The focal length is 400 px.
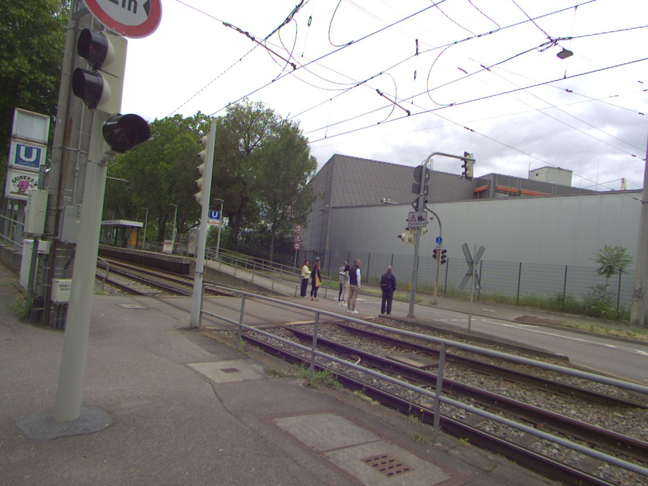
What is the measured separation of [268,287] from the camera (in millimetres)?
19075

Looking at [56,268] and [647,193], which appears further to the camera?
[647,193]

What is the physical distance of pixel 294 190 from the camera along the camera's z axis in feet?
115

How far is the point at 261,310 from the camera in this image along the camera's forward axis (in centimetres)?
1203

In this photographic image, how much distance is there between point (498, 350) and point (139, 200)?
217 feet

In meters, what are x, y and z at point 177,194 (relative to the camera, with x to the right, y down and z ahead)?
(-18.09, -5.79, 51.11)

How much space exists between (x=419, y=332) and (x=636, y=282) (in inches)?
535

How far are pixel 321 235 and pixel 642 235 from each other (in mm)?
31406

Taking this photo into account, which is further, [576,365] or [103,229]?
[576,365]

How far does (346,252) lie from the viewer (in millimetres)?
39672

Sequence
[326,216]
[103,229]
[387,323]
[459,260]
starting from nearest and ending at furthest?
[103,229], [387,323], [459,260], [326,216]

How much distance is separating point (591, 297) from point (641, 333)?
4.52 meters

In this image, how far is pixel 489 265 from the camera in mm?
27715

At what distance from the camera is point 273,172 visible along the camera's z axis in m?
34.5

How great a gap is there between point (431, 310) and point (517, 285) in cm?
1007

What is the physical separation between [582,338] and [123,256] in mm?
39817

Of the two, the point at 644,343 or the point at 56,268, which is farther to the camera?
the point at 644,343

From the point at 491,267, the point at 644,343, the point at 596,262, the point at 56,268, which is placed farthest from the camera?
the point at 491,267

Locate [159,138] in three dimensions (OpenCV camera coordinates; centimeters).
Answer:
(-2100, -1292, 5321)

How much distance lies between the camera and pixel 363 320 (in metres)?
12.2

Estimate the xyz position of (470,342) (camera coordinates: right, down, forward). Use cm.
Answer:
(379, 246, 1000)

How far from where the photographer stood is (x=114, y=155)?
3031 millimetres

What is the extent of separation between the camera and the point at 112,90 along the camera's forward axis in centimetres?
307
